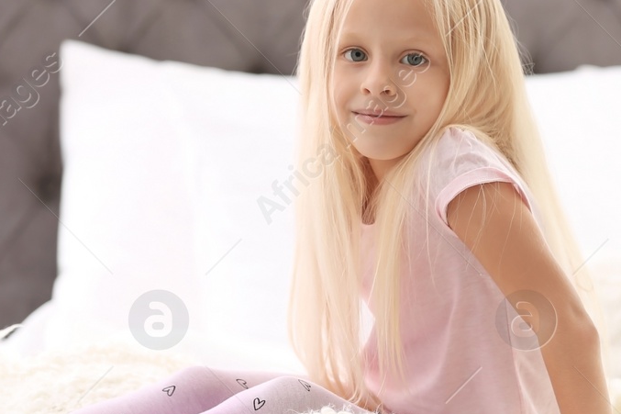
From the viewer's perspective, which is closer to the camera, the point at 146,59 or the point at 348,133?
the point at 348,133

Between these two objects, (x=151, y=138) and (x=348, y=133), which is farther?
(x=151, y=138)

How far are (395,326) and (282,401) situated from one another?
132 mm

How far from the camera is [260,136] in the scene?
1.60m

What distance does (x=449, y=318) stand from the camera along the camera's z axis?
1039mm

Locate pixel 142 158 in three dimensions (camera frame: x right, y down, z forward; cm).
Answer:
(-22, -7, 161)

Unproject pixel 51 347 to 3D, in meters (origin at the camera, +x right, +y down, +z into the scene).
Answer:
(-0.28, 0.15, 1.33)

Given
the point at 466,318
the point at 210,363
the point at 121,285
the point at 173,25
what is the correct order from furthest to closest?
the point at 173,25 > the point at 121,285 > the point at 210,363 > the point at 466,318

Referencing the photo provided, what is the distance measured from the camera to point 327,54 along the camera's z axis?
1.09 meters

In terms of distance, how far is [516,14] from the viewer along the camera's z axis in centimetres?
182

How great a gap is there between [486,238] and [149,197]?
2.32 ft

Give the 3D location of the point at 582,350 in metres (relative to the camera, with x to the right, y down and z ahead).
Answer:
(0.21, 0.11, 0.95)

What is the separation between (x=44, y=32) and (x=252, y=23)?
1.01ft

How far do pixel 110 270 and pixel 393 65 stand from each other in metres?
0.63

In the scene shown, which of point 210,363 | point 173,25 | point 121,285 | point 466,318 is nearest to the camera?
point 466,318

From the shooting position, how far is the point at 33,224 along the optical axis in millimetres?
1777

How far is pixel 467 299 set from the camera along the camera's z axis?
40.6 inches

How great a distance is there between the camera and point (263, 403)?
0.95 metres

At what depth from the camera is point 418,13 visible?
3.38 feet

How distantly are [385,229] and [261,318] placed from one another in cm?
47

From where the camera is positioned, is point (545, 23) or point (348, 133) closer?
point (348, 133)

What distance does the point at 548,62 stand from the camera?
1.84 m

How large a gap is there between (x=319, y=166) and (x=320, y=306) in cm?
13
